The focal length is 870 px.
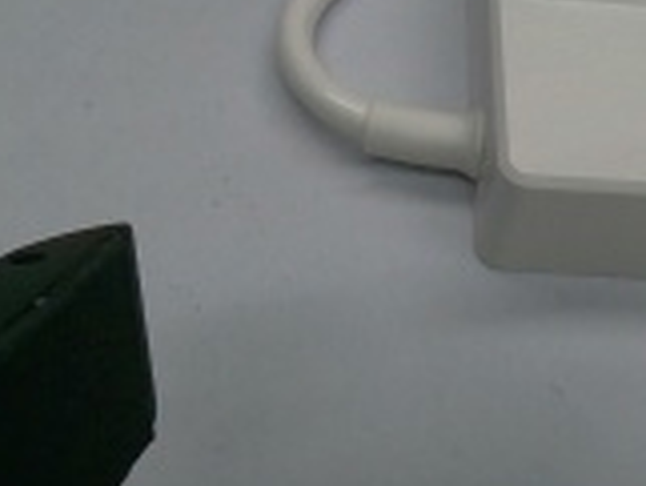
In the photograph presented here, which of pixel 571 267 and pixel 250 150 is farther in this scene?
pixel 250 150

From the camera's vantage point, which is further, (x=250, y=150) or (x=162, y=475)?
(x=250, y=150)

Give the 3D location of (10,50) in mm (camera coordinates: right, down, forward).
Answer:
(-59, -37, 185)

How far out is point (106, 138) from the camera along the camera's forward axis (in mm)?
172

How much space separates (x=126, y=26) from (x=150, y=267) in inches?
2.33

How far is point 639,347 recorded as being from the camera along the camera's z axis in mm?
144

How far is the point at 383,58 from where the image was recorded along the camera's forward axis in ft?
0.602

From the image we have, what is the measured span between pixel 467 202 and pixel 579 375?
0.039 metres

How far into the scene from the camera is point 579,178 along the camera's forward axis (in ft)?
0.439

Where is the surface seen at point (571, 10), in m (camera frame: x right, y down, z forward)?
(0.045, -0.043, 0.154)

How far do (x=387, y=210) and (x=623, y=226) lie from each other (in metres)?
0.044

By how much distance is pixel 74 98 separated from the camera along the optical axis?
0.178 m

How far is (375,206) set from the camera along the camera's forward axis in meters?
0.162

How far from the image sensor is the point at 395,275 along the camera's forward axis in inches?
6.04

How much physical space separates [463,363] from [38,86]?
0.098 meters

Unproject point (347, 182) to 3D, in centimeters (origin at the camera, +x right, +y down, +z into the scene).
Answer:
(0.5, -1.1, 16.5)

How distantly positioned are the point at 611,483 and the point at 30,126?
0.400ft

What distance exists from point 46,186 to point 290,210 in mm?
43

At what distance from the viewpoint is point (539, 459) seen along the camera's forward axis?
133mm

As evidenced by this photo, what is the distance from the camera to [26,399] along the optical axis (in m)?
0.078

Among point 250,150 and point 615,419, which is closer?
point 615,419
